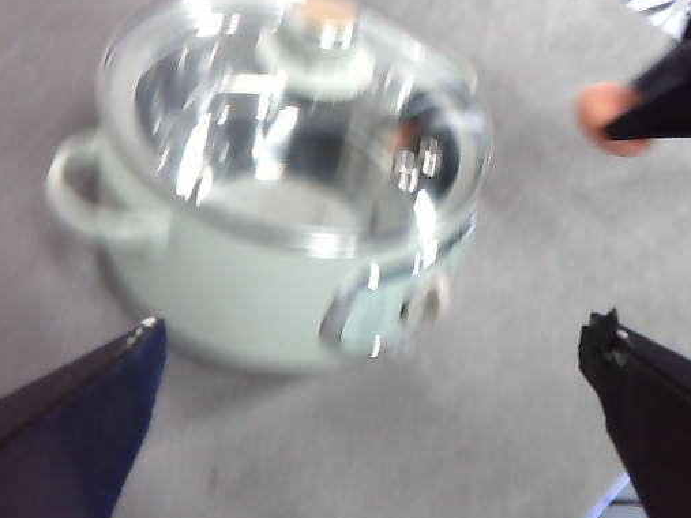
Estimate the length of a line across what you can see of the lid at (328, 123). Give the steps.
Real size ~ 23.6 cm
Opposite edges: (101, 66), (484, 162)
Apparent size = sqrt((484 - 101)**2 + (162 - 66)**2) = 395 px
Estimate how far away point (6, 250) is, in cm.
41.9
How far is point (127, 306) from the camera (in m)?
0.413
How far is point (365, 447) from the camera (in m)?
0.388
